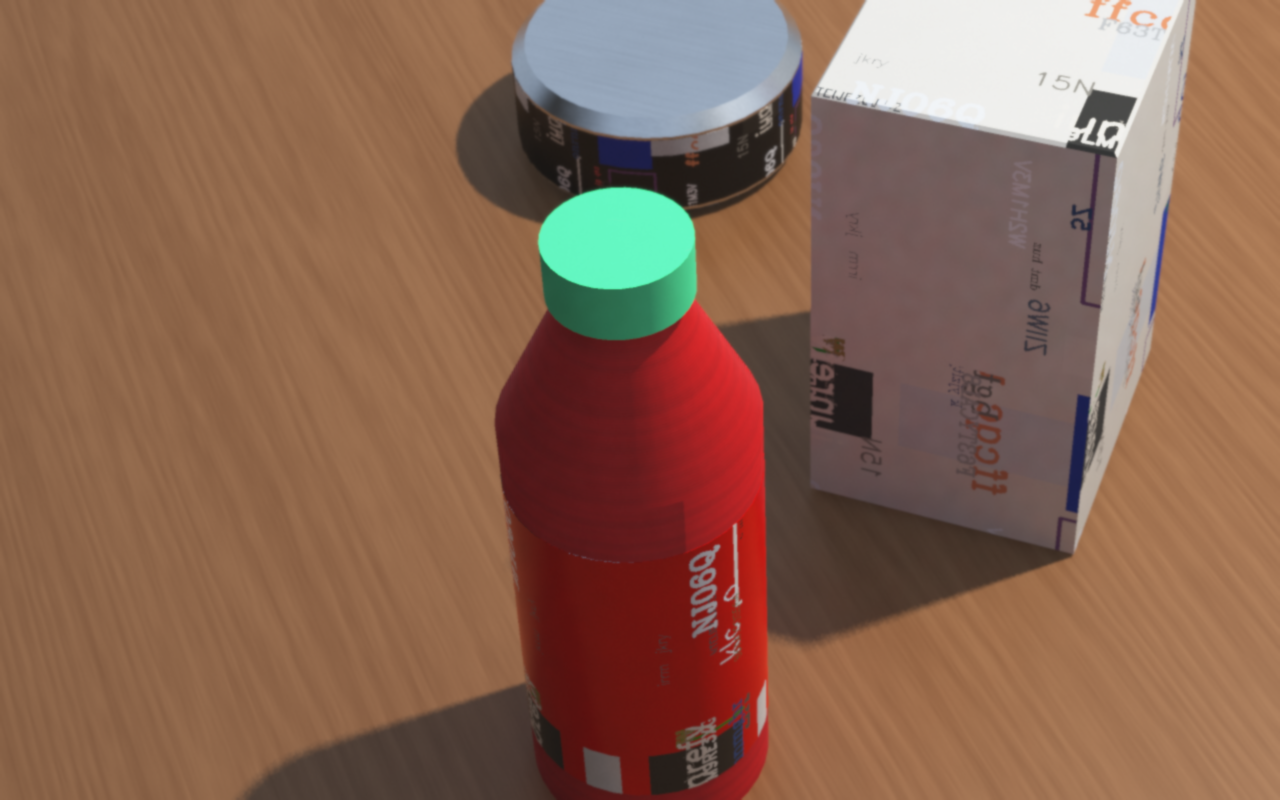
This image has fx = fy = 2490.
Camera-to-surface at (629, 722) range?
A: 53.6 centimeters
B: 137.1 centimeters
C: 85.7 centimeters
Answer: A
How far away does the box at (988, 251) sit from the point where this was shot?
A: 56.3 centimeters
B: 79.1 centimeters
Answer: A
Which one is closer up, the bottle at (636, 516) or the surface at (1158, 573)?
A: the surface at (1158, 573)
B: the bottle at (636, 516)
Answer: B
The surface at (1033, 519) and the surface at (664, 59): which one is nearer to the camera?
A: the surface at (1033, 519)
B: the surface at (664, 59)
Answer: A
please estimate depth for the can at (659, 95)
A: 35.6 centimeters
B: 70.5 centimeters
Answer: B
